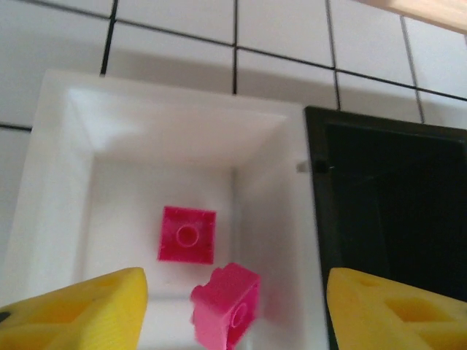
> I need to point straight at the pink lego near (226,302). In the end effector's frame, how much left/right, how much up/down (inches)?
left by 0.2 in, then down by 1.7 in
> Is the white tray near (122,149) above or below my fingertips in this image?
above
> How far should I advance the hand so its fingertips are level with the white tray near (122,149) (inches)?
3.8 in
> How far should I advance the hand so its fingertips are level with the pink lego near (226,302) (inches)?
1.1 in
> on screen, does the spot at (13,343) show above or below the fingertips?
below
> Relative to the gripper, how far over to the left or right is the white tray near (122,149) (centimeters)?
left by 7.0 cm
